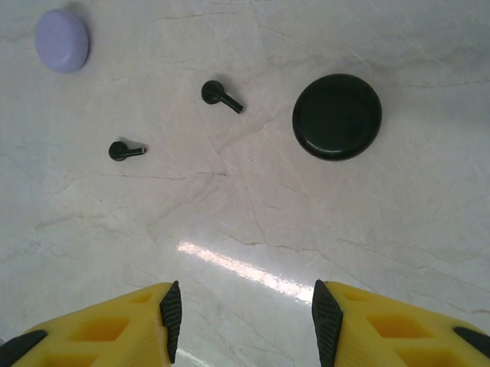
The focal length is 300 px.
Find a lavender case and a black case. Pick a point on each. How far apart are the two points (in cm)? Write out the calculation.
Lavender case: pixel (62, 40), depth ≈ 24.1 cm
Black case: pixel (337, 116), depth ≈ 16.6 cm
Offset across the image ≈ 21.3 cm
Depth offset = 24.1 − 16.6 = 7.5 cm
Total distance = √(offset across the image² + depth offset²) = √(21.3² + 7.5²) = 22.6 cm
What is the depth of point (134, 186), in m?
0.254
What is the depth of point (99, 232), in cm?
27.8
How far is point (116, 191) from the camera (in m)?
0.263
